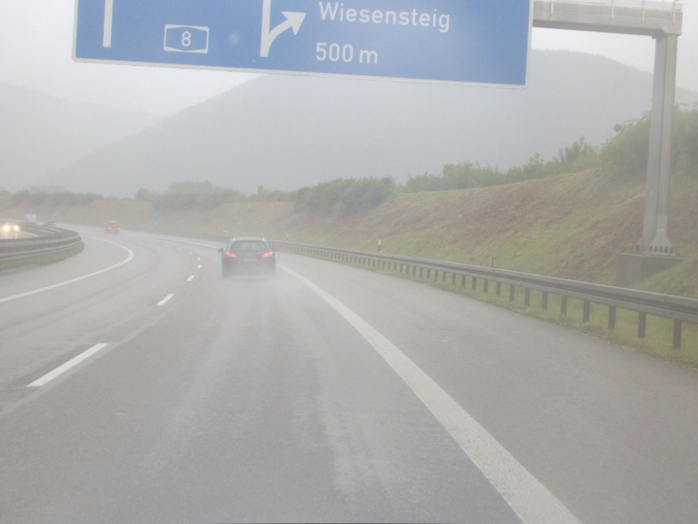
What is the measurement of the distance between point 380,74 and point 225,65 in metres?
3.74

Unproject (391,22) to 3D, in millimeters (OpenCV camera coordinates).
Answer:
(1021, -5735, 36023)

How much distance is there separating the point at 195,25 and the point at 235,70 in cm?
143

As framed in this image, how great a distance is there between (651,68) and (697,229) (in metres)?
5.97

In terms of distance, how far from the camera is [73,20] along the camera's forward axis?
3551 cm

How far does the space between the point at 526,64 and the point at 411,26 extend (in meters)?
2.94

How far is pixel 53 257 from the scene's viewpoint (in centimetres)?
3569

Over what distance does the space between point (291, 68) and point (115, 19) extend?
436 centimetres

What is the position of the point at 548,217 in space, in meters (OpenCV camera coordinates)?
(4.85, -1.07, 36.46)

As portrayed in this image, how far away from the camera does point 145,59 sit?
35719 millimetres

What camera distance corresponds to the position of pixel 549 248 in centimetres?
3646

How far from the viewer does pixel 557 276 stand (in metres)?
36.3

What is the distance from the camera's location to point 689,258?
119ft

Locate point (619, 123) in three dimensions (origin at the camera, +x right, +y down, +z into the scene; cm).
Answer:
(653, -331, 3618)

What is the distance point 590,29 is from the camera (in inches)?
1419

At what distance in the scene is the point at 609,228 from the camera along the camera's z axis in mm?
36277

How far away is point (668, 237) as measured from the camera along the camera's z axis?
36.6 m

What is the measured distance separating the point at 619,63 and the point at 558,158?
268 cm
